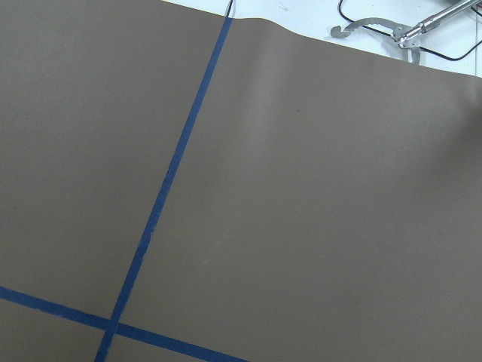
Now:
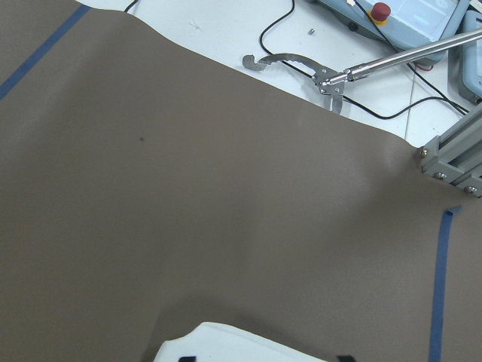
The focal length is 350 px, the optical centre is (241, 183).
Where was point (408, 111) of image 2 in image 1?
[475, 49]
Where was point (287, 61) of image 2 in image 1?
[367, 25]
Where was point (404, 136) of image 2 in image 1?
[475, 73]
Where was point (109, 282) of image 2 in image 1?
[308, 203]
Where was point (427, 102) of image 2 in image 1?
out of view
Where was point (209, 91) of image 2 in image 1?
[332, 67]
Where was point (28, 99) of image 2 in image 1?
[218, 95]
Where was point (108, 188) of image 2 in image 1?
[288, 147]
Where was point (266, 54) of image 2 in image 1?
[348, 22]
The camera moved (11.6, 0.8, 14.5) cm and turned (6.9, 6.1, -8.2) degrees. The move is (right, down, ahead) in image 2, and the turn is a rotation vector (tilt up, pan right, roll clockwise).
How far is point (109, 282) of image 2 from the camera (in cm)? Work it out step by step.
Same point in image 1: (308, 203)
Lens distortion: small
With the camera's turn undone = (308, 203) rotated by (-6.9, -6.1, 8.2) degrees = (264, 252)
Disparity in x = 264 - 109 = 155 px
Pixels from centre = 264 - 241 = 23 px
Depth = (focal length * move right - pixels from centre * move ahead) / disparity = (350 * 11.6 - 23 * 14.5) / 155 = (4060 - 333.5) / 155 = 3726.5 / 155 = 24.0 cm
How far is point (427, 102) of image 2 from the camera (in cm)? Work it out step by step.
Same point in image 1: out of view, so can't triangulate
Depth by eye ≈ 55.3 cm
